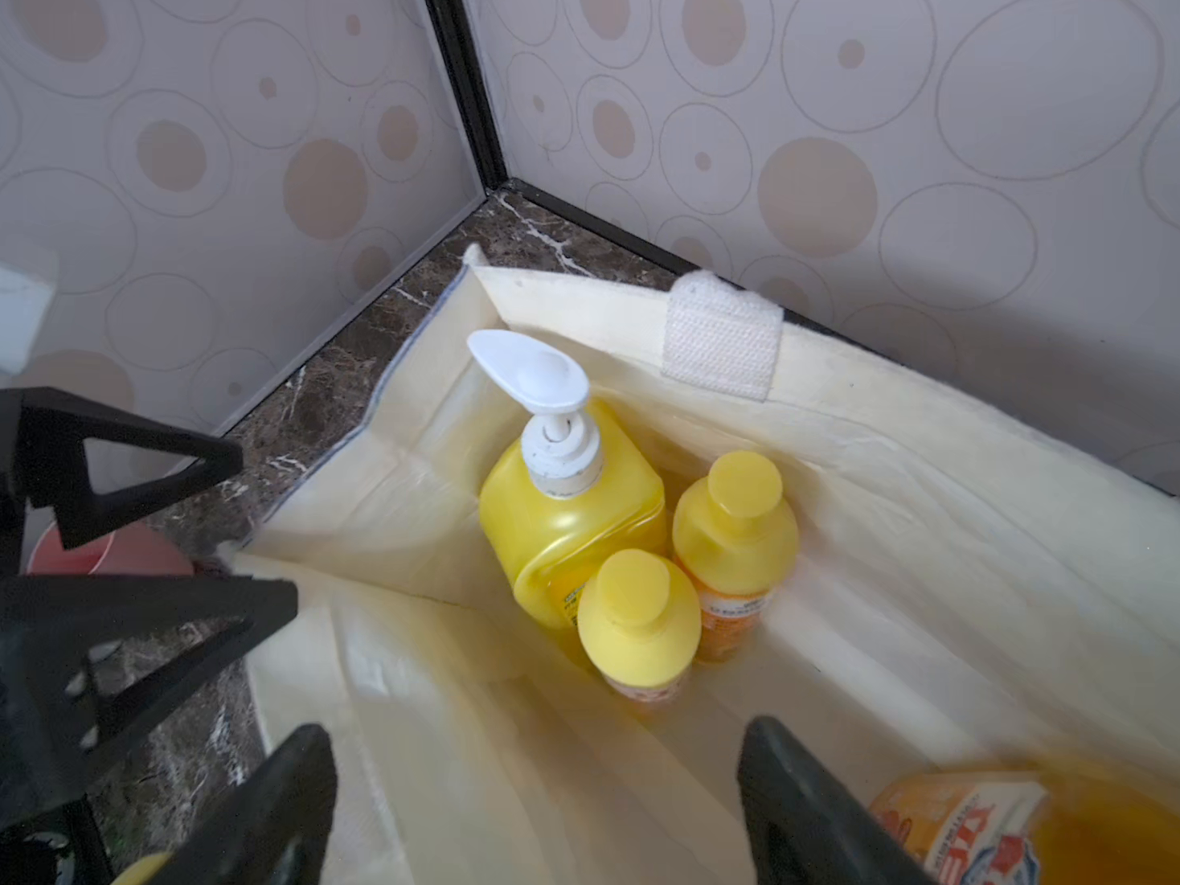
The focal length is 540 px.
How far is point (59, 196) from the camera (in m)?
0.46
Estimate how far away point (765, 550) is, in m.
0.23
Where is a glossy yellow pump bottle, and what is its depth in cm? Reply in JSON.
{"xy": [572, 497], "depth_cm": 24.1}
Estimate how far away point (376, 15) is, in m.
0.57
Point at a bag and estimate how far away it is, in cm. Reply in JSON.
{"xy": [1006, 611], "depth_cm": 17.7}
